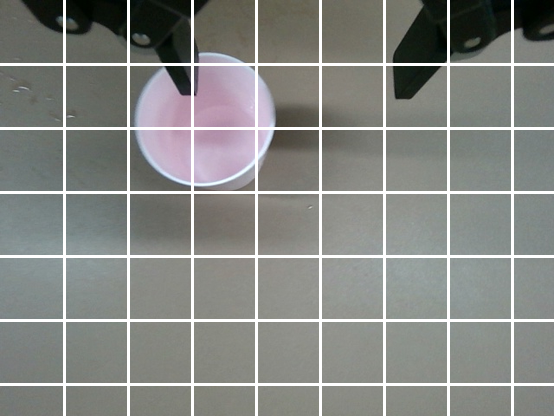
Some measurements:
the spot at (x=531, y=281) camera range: 250 mm
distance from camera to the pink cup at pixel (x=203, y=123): 265 mm
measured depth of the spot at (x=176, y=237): 259 mm
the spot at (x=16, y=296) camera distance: 255 mm
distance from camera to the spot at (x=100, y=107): 273 mm
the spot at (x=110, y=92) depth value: 275 mm
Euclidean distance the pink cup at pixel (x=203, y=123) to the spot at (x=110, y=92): 85 mm
